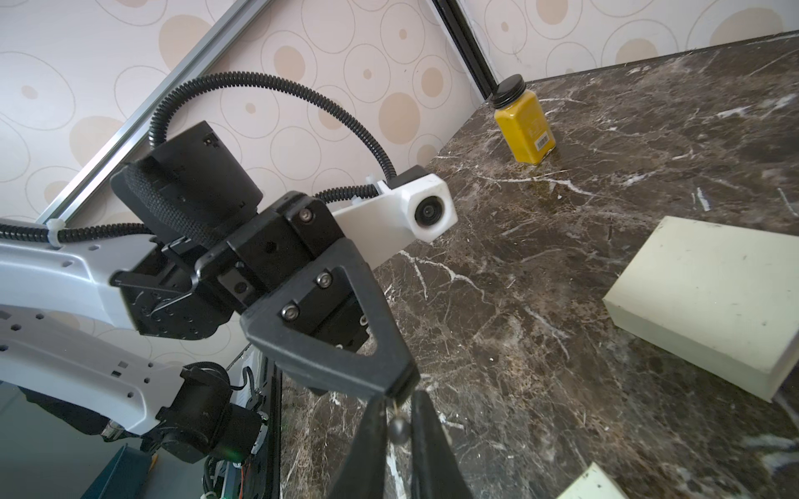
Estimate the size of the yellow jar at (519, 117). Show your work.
True size ≈ 11.1 cm
Edge pixels: (502, 81), (541, 160)
Size in the image = √((541 - 502)² + (160 - 81)²) = 88 px
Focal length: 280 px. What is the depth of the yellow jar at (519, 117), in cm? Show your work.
Distance = focal length · true size / size in the image = 280 · 11.1 / 88 = 35.3 cm
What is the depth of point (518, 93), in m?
0.343
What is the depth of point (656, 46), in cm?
38.6
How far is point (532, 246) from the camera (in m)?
0.317
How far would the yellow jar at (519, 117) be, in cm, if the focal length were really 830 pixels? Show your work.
Distance = focal length · true size / size in the image = 830 · 11.1 / 88 = 104.7 cm
